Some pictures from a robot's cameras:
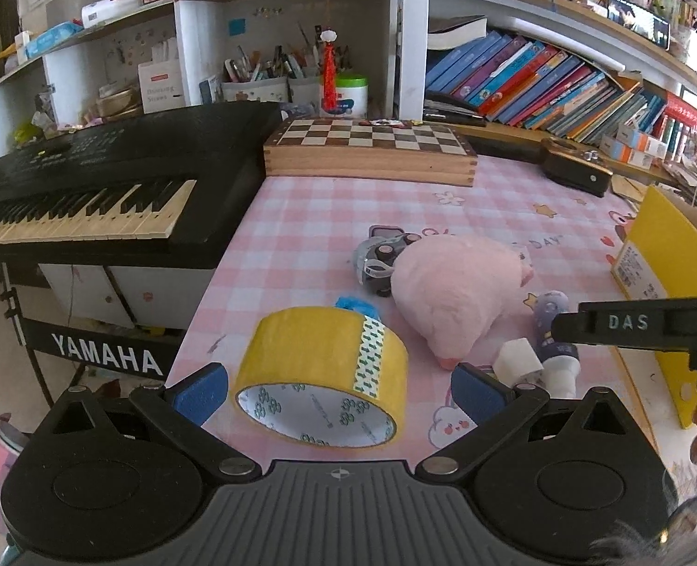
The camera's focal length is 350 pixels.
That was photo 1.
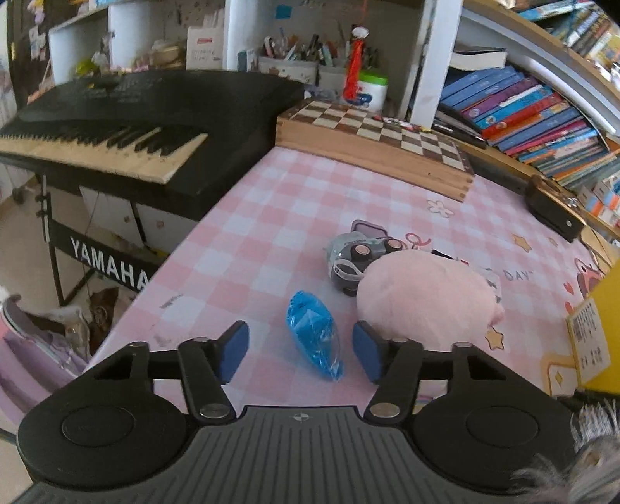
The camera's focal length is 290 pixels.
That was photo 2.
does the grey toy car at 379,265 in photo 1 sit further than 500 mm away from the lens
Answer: No.
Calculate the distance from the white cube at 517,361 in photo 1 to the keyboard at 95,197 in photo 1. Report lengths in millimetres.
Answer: 547 mm.
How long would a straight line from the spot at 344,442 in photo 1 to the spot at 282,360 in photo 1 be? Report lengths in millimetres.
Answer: 75 mm.
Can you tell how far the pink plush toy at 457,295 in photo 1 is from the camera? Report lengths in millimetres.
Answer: 203 mm.
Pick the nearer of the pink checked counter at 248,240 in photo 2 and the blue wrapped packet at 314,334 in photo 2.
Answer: The blue wrapped packet.
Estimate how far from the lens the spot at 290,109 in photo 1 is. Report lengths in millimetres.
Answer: 627 mm.
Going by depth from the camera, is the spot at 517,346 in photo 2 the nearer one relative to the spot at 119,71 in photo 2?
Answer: Yes.
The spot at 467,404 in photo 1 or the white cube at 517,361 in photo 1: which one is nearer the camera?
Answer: The spot at 467,404 in photo 1.
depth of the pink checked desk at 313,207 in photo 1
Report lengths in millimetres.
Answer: 392 mm.
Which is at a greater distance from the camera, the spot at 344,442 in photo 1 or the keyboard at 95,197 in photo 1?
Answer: The keyboard at 95,197 in photo 1.
